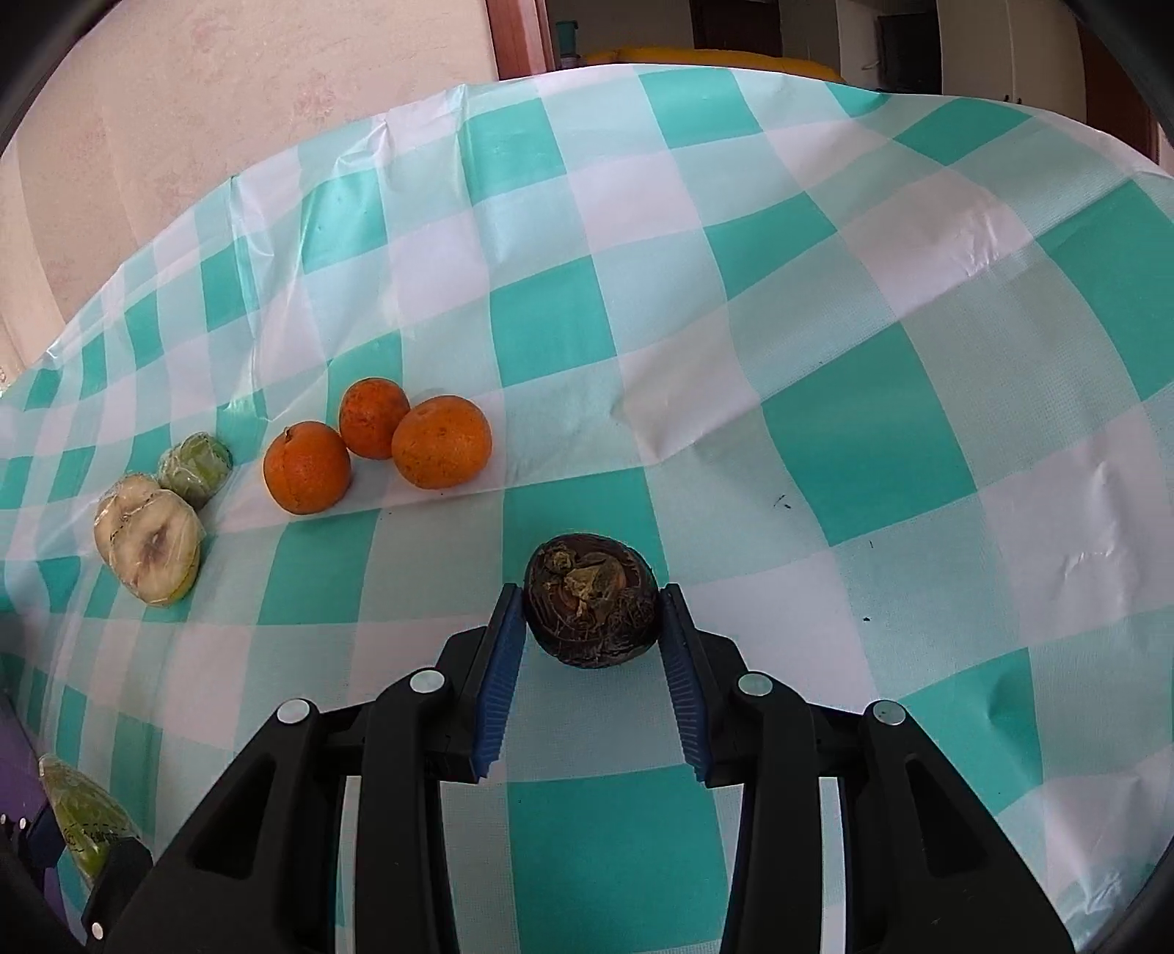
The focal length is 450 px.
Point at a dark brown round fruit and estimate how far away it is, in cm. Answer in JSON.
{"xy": [591, 610], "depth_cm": 10.8}
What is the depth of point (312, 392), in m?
0.239
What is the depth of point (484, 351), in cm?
21.4
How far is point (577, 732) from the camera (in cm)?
11.7
